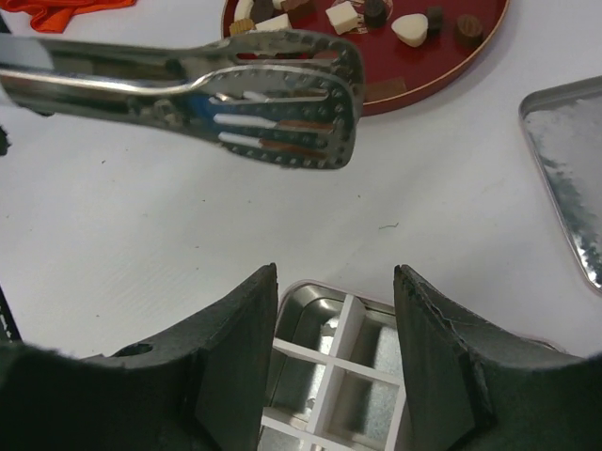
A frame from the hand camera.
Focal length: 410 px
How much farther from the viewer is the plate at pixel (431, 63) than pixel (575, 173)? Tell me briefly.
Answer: By about 7.6 centimeters.
